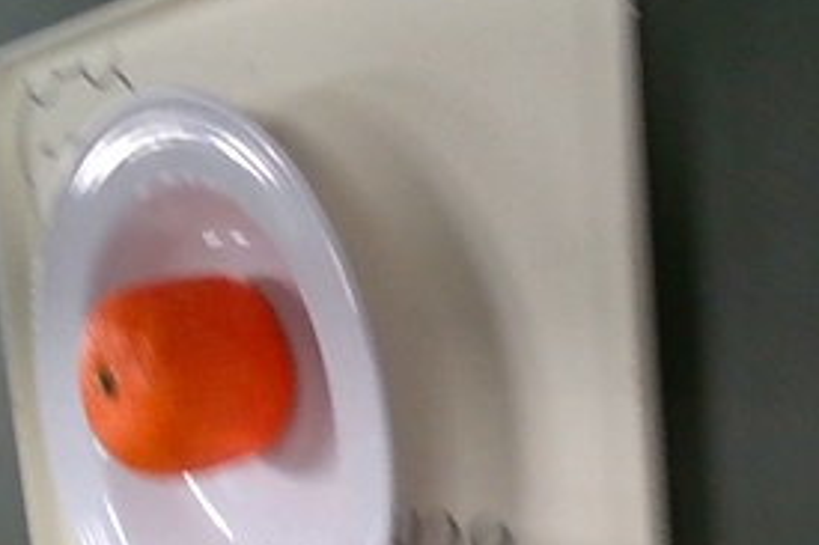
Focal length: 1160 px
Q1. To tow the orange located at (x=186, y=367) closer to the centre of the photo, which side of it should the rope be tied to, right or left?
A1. Right.

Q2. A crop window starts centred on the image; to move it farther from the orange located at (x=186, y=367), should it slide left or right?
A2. Right.

